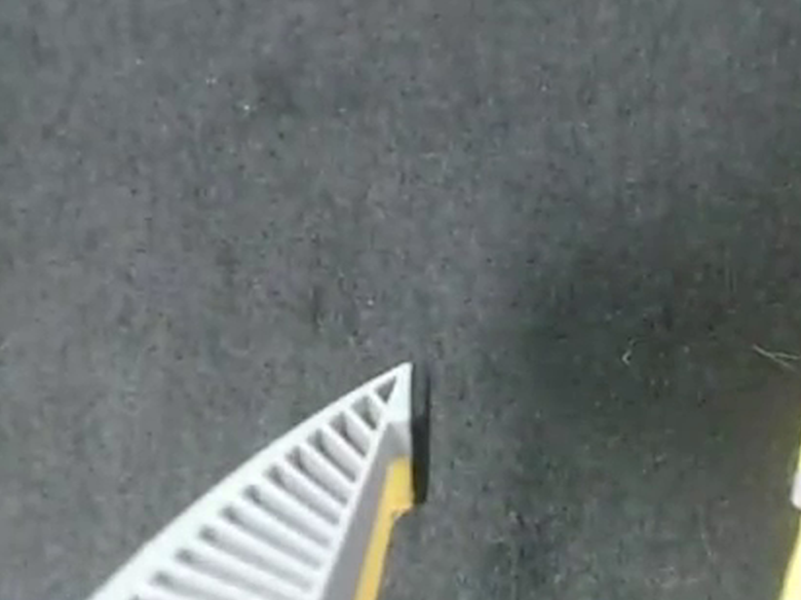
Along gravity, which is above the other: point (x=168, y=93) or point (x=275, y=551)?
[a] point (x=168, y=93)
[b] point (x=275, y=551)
b

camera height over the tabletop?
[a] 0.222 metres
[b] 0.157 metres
b

